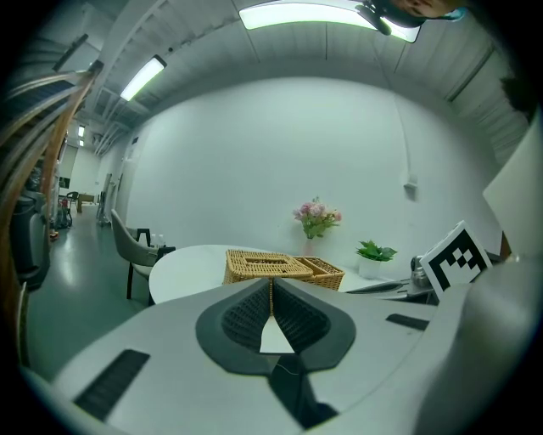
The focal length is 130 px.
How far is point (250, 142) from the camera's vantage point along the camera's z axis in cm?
85.5

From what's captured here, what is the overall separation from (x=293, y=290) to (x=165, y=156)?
178.1 centimetres

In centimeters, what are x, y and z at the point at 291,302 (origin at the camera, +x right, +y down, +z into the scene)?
(1.4, 6.0, 7.9)

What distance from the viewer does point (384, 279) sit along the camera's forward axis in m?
0.54

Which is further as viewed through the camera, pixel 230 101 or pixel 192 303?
pixel 230 101

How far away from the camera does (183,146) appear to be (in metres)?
1.06

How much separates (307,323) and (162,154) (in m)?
1.89

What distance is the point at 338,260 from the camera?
26.29 inches

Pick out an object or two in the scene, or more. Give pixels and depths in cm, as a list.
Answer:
- box [280,265]: 28.1 cm

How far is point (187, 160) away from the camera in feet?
3.33

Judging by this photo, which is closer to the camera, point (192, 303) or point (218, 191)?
point (192, 303)

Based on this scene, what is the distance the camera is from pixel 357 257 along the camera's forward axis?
25.13 inches

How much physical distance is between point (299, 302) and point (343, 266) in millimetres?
743

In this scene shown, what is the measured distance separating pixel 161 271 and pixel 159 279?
0.04m

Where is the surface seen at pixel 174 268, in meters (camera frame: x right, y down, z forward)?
(-0.286, 0.154, 0.312)

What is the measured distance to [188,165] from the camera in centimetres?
100.6

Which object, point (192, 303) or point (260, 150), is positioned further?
point (260, 150)

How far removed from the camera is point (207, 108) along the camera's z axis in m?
1.03
